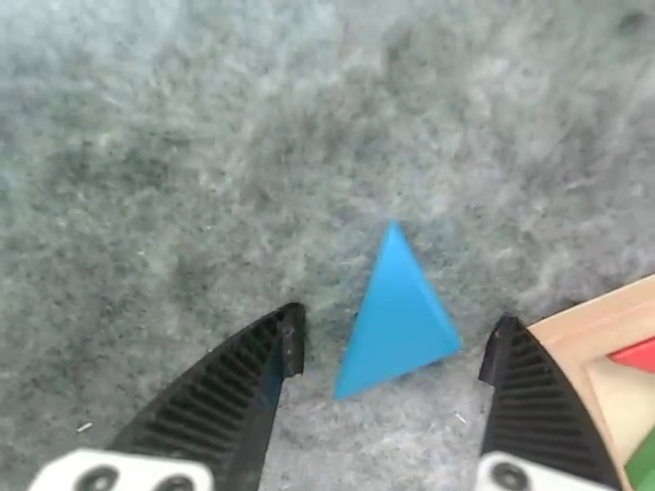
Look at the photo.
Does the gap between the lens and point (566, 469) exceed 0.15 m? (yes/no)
No.
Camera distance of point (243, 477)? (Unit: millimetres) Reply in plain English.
The camera sees point (243, 477) at a depth of 86 mm.
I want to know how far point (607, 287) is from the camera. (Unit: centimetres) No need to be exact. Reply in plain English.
The distance from the camera to point (607, 287) is 12 cm.
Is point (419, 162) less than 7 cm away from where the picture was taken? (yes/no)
No.
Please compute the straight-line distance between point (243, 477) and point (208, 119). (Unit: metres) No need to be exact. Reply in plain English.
As the crow flies, point (243, 477) to point (208, 119) is 0.08 m.
